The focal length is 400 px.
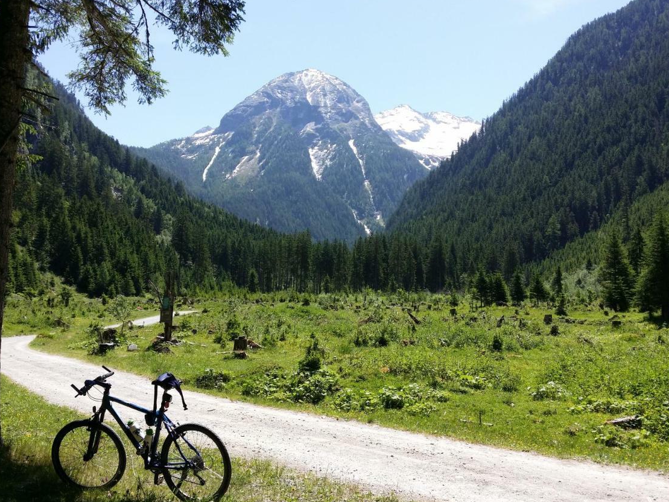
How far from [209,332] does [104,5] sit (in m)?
24.6

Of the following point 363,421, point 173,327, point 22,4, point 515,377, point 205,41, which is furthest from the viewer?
point 173,327

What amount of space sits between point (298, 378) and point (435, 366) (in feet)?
19.3

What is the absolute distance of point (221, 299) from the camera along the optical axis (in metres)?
74.2

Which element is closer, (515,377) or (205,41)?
(205,41)

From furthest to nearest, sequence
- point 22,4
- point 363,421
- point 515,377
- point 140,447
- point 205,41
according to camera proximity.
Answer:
point 515,377 > point 363,421 > point 205,41 > point 22,4 > point 140,447

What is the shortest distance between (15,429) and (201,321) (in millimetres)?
28289

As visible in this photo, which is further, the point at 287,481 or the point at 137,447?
the point at 287,481

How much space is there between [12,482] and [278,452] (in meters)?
5.16

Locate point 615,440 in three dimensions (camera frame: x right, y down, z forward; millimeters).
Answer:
(7092, 4800, 10424)

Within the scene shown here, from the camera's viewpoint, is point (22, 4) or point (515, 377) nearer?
point (22, 4)

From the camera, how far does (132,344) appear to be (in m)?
25.1

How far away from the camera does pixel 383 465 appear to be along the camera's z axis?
8.74 metres

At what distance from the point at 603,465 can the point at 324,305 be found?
1902 inches

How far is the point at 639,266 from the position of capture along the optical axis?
59.6 metres

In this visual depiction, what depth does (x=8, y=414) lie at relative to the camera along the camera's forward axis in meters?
10.7

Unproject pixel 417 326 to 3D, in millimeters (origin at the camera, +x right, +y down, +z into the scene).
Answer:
(6624, 5990, 32354)

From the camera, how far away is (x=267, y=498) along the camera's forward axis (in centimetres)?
659

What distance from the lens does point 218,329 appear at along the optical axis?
3072 cm

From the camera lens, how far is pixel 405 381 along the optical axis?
16057mm

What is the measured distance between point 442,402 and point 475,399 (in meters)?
1.25

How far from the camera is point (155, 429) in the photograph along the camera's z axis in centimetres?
594

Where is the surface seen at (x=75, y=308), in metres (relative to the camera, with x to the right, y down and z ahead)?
(-35.93, 8.00, 55.10)
